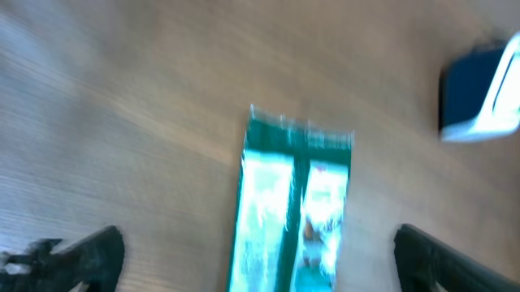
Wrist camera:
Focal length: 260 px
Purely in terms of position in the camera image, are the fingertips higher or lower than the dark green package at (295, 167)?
Lower

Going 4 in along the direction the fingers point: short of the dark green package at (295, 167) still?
Yes

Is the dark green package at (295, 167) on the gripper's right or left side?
Right

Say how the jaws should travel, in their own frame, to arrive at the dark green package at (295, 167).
1.4 in to the right, then 2.6 in down, then 6.4 in forward

